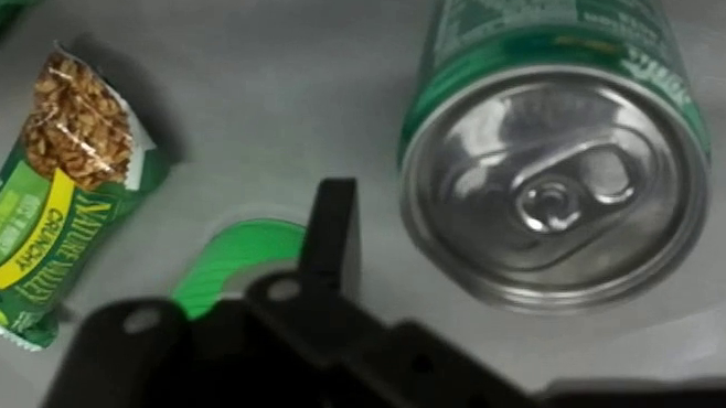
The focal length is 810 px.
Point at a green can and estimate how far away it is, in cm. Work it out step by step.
Location: (556, 142)
Edge pixels: (413, 102), (694, 102)
Apparent size = 694 − 413 = 281 px
Actual size ≈ 4.8 cm
Depth = focal length × actual size / apparent size = 810 × 4.8 / 281 = 13.8 cm
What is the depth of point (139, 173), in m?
0.25
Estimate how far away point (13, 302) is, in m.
0.29
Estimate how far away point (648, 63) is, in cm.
13.4
